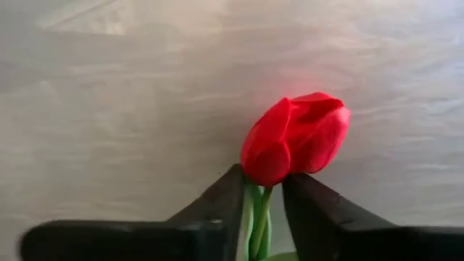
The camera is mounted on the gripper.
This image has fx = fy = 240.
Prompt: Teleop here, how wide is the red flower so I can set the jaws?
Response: roughly 2.8 cm

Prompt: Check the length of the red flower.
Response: roughly 4.0 cm

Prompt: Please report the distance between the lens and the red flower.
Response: roughly 7.9 cm

